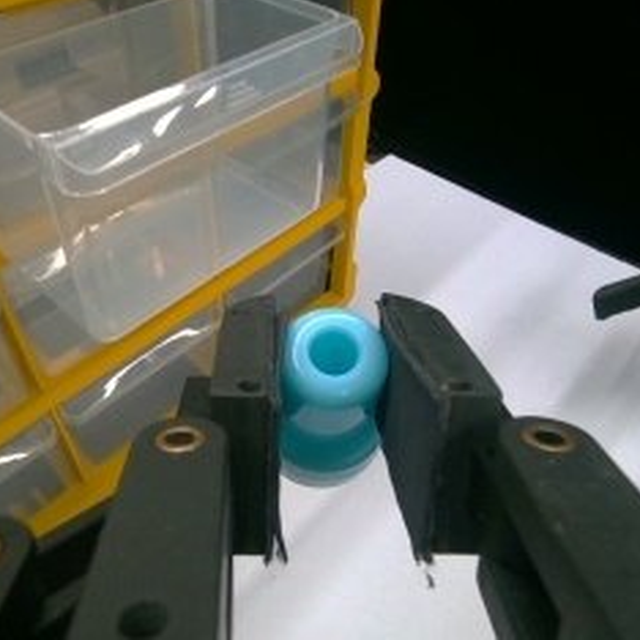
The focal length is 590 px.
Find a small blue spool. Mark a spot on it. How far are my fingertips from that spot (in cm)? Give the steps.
Where the fingertips would meet: at (319, 345), depth ≈ 11.2 cm
Small blue spool: at (335, 359), depth ≈ 9.9 cm
Ahead = object depth - fingertip depth = 9.9 - 11.2 = -1.3 cm
Right of the fingertips ≈ 0.1 cm
Down from the fingertips ≈ 0.1 cm
Straight-line distance = √(ahead² + right² + down²) = √((-1.3)² + 0.1² + 0.1²) = 1.3 cm
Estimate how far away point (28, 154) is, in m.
0.150
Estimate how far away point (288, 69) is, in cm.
18.0
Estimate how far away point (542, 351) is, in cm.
47.5
